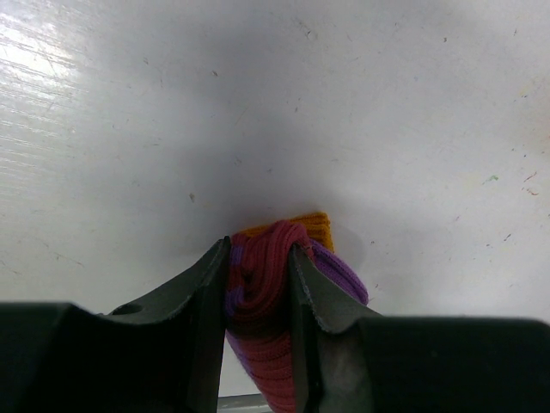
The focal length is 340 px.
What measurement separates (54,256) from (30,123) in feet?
0.191

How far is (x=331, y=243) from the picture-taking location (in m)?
0.170

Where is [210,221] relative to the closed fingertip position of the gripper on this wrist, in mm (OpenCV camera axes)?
(-23, -12, 3)

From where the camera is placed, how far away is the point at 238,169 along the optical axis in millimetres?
141

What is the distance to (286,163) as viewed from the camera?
146 mm

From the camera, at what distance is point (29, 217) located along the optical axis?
0.126 m

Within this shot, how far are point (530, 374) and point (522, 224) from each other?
0.251m

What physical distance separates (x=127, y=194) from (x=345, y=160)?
9.5 centimetres

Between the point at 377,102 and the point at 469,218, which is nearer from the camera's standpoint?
the point at 377,102

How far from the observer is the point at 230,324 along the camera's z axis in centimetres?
13.3

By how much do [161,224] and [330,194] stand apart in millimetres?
79

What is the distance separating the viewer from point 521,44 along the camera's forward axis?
14.5 centimetres

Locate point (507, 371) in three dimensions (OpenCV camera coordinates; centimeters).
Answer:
(2.1, 1.5, 3.1)

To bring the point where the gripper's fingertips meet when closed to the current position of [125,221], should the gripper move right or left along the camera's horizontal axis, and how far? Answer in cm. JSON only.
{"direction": "left", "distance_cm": 5.6}

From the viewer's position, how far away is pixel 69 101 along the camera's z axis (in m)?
0.107

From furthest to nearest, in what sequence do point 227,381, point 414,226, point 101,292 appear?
point 227,381 → point 414,226 → point 101,292

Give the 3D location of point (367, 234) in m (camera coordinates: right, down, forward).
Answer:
(0.053, 0.014, 0.189)

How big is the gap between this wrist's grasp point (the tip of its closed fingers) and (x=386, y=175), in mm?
73

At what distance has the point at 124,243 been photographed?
5.72 inches

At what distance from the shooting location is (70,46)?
0.099m

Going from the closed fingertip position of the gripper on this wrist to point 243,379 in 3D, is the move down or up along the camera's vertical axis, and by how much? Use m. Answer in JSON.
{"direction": "down", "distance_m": 0.107}

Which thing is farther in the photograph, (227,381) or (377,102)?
(227,381)

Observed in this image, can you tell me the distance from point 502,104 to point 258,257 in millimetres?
140

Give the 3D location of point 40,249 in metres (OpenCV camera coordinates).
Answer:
(-0.095, 0.016, 0.135)

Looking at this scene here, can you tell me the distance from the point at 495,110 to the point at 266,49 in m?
0.121

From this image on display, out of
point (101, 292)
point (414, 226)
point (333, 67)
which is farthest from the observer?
point (414, 226)
